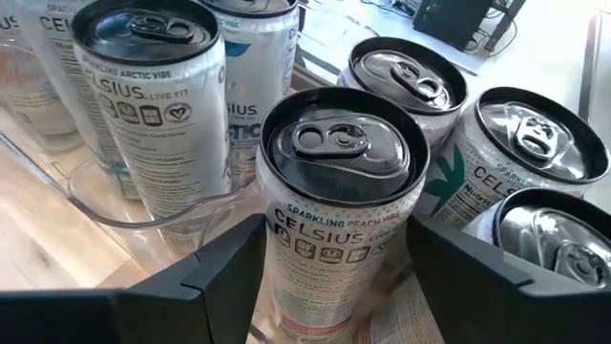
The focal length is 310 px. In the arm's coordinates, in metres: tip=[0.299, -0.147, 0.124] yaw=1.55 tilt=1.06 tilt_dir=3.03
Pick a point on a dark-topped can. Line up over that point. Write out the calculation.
Dark-topped can: pixel (343, 195)
Spot straight below the gripper: (342, 224)
Error right in the image: about -0.004 m
Error up in the image: about -0.003 m
Image right, in the arm's axes = (cos(yaw), sin(yaw)) = (cos(1.55), sin(1.55)) = (0.021, 1.000)
Image up, in the arm's axes = (-sin(yaw), cos(yaw)) = (-1.000, 0.021)
Move = error right * image right + error up * image up = -0.004 * (0.021, 1.000) + (-0.003) * (-1.000, 0.021) = (0.003, -0.004) m
Goal = tip + move = (0.299, -0.147) + (0.003, -0.004) = (0.302, -0.151) m
Length of the move = sqrt(0.003^2 + (-0.004)^2) = 0.005 m
Lined up before moving (within 0.02 m)? 0.005 < 0.02, so yes
